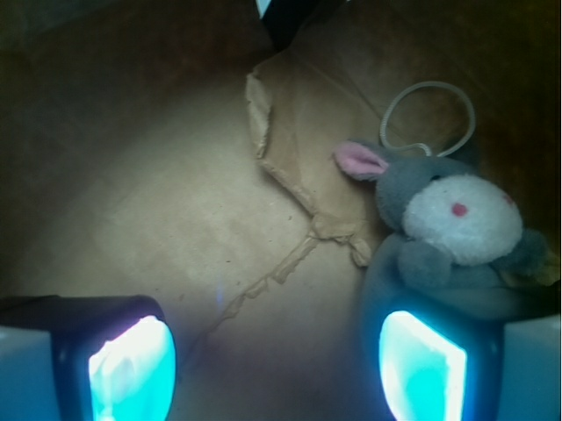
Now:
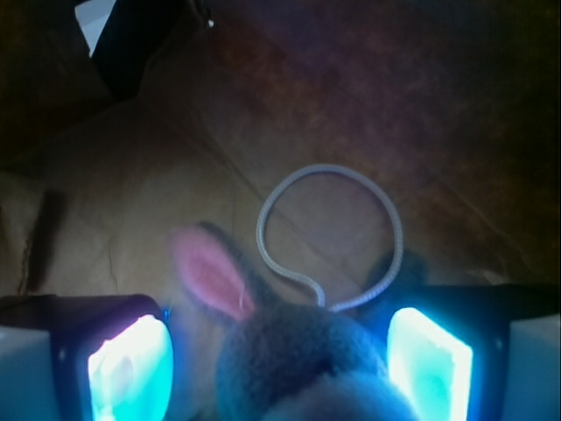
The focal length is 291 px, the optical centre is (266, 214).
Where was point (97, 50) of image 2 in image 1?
[265, 13]
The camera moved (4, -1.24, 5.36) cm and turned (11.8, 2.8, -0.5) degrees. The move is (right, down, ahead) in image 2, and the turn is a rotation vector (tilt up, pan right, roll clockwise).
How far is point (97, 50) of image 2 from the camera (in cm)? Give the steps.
In image 1: (265, 13)
Lens distortion: too large to triangulate
Estimated depth ≈ 7.5 cm
